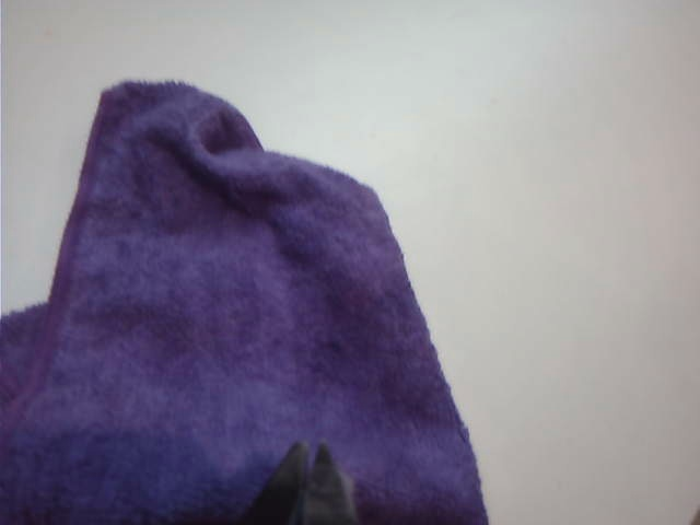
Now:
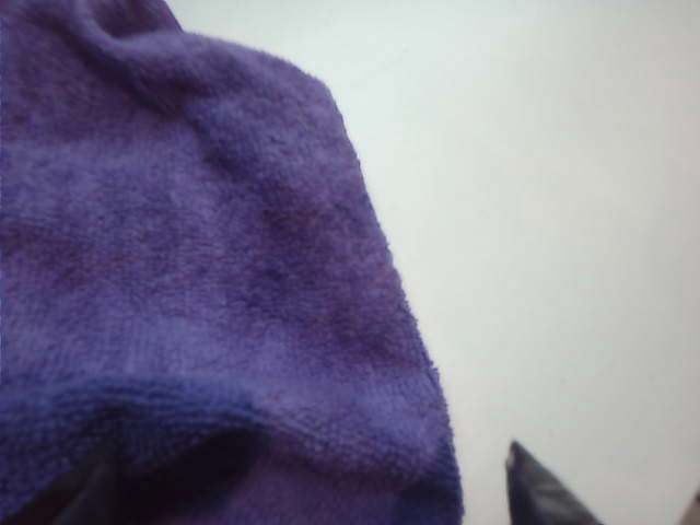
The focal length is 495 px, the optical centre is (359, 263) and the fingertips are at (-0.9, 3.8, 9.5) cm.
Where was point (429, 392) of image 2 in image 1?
[461, 447]
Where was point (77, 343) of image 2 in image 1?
[187, 400]
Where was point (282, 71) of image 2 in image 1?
[343, 184]
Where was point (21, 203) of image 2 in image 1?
[142, 288]
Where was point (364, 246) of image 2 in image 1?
[409, 326]
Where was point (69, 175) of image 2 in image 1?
[177, 264]
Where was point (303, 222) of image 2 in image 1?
[360, 305]
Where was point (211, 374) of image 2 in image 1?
[289, 430]
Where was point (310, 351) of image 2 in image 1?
[363, 411]
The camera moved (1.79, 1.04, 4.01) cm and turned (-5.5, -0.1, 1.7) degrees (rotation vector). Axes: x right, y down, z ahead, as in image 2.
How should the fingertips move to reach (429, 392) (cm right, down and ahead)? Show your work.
Same point in image 1: (461, 447)
Lens distortion: small
With the camera's turn undone = (461, 447) rotated by (5.5, 0.1, -1.7) degrees = (463, 392)
Disparity in x = 463 − 429 = 34 px
Pixels from centre = 463 − 359 = 104 px
Depth = (focal length × move right − pixels from centre × move ahead) / disparity = (495 × 1.79 − 104 × 4.01) / 34 = (886.05 − 417.04) / 34 = 469.01 / 34 = 13.8 cm
Right of the camera = (x − centre x) × depth / focal length = (429 − 359) × 13.8 / 495 = 2.0 cm
Down from the camera = (y − centre y) × depth / focal length = (392 − 263) × 13.8 / 495 = 3.6 cm
Offset = (right, down, depth) − fingertips = (2.0, 3.6, 13.8) − (-0.9, 3.8, 9.5) = (2.9, -0.2, 4.3) cm
Between the fingers? no
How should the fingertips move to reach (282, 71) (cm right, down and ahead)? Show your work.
Same point in image 1: (343, 184)
Lens distortion: small
With the camera's turn undone = (343, 184) rotated by (5.5, 0.1, -1.7) degrees = (340, 135)
Disparity in y = 135 − 71 = 64 px
Pixels from centre = 135 − 263 = -128 px
Depth = (focal length × move down − pixels from centre × move ahead) / disparity = (495 × 1.04 − (-128) × 4.01) / 64 = (514.8 − (-513.28)) / 64 = 1028.08 / 64 = 16.1 cm
Right of the camera = (x − centre x) × depth / focal length = (282 − 359) × 16.1 / 495 = -2.5 cm
Down from the camera = (y − centre y) × depth / focal length = (71 − 263) × 16.1 / 495 = -6.2 cm
Offset = (right, down, depth) − fingertips = (-2.5, -6.2, 16.1) − (-0.9, 3.8, 9.5) = (-1.6, -10.0, 6.6) cm
Between the fingers? no
